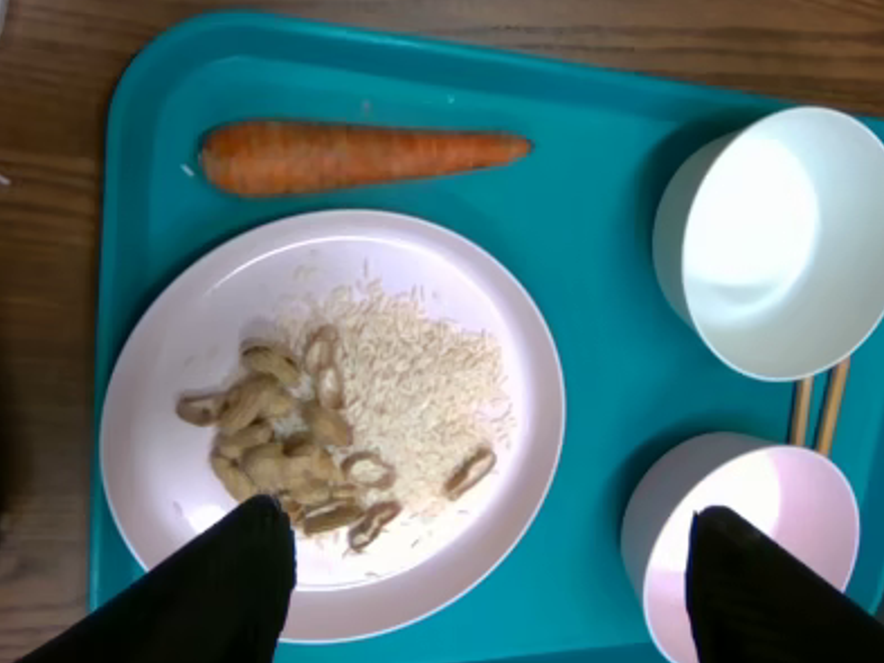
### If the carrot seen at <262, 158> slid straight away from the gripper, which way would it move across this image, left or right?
left

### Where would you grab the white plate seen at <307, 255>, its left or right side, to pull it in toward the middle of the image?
right

